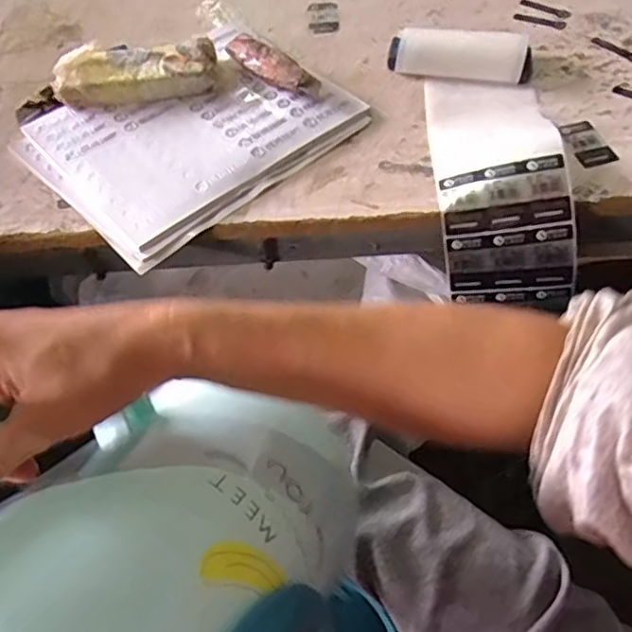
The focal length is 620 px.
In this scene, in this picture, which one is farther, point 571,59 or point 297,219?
point 571,59

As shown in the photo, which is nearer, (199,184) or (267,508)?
(267,508)

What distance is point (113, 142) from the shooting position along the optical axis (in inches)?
21.60

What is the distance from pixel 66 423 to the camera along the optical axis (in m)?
0.248

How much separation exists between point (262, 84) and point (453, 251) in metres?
0.245

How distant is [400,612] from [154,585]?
0.269 metres

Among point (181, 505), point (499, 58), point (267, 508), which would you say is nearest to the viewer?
point (181, 505)

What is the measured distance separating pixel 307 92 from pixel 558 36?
280mm

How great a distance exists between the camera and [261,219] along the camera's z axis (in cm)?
50.4

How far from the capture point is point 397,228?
0.515 metres

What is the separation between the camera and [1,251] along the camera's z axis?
507 millimetres

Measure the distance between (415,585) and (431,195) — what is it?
0.978 feet

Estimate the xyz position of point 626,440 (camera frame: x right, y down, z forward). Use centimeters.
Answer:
(11.6, 4.6, 23.1)

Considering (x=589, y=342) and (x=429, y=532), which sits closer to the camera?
(x=589, y=342)

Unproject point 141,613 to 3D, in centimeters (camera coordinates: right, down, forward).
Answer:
(-5.7, 9.7, 20.2)

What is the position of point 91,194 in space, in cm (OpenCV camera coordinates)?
(-18.6, -10.1, 51.5)

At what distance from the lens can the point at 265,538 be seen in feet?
0.898

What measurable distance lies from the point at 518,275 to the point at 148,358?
36.0 centimetres

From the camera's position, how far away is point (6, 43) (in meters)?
0.652

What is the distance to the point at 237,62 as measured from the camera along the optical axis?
0.603 meters

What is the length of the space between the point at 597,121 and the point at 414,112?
0.164 m

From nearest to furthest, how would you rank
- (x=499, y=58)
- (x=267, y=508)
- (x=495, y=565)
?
(x=267, y=508) < (x=495, y=565) < (x=499, y=58)

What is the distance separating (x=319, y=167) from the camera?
1.774 ft
